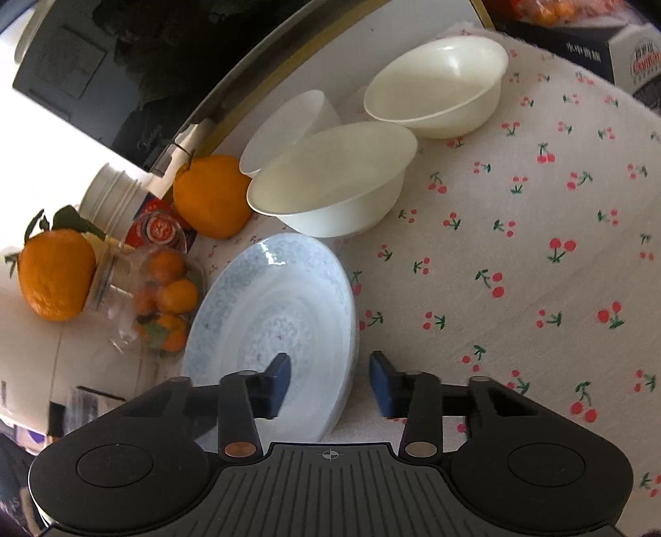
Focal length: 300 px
Between point (225, 93) and point (523, 236), the more distant from the lens is point (225, 93).
Between point (178, 311) and point (484, 333), the more distant from the lens is point (178, 311).
Between point (582, 321) and point (307, 62), the more distant from the lens is point (307, 62).
